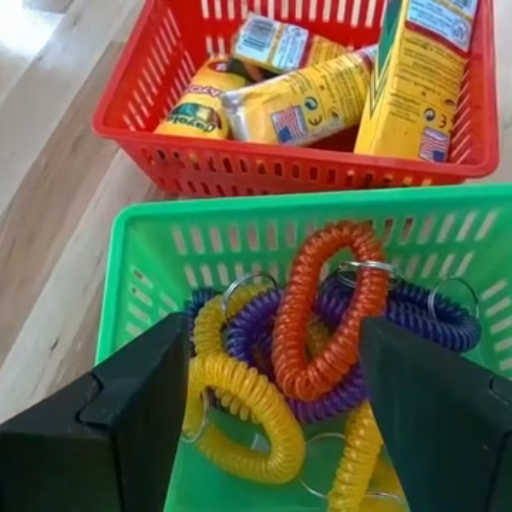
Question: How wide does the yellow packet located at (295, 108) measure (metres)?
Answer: 0.030 metres

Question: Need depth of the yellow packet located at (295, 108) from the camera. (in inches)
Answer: 7.4 inches

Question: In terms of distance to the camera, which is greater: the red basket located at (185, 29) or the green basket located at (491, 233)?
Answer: the red basket

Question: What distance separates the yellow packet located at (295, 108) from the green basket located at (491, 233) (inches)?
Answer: 3.5 inches

